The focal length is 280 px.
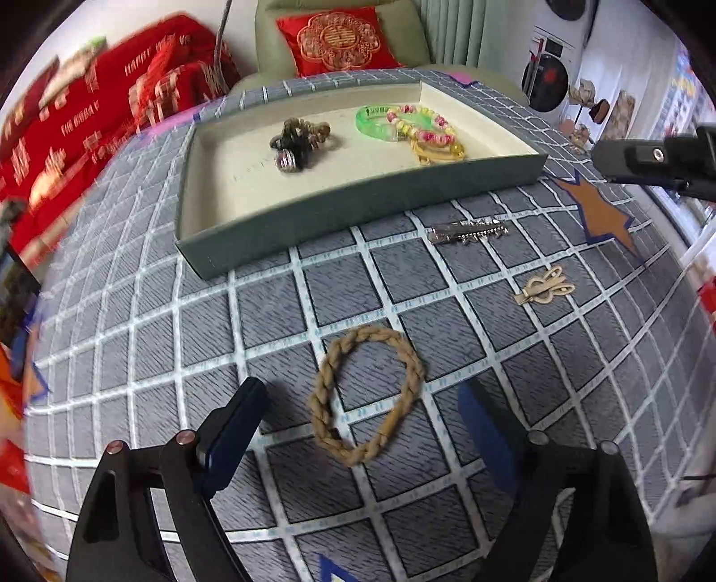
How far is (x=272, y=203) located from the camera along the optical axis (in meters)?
0.177

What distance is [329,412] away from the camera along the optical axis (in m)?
0.114

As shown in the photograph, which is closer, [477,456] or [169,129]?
[477,456]

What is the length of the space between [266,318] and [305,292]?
0.025 metres

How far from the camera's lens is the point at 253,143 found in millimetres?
228

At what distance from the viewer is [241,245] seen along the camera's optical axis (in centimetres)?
13.9

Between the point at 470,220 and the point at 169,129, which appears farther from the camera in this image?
the point at 169,129

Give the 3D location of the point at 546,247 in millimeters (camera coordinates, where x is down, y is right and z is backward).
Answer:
(-43, 134, -164)

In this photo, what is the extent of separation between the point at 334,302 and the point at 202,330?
0.075 meters

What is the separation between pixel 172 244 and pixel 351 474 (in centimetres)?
18.8

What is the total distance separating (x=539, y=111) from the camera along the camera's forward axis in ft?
4.314

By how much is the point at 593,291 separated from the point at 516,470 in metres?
0.160

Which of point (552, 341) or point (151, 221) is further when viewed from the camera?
point (151, 221)

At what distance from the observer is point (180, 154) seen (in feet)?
0.795

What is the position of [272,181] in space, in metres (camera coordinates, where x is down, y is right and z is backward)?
(-0.097, -0.069, -0.190)

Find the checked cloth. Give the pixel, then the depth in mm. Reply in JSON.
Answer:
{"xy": [148, 340], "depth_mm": 128}

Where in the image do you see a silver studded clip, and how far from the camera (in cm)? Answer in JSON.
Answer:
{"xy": [468, 233], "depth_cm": 16.0}

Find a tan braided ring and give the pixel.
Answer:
(414, 372)

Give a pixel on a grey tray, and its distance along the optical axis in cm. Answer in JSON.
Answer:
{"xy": [358, 215], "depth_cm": 15.9}

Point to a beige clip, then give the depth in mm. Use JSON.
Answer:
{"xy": [544, 291], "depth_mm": 144}

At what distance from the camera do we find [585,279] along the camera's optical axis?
150 millimetres

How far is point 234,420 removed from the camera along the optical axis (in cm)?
8.1
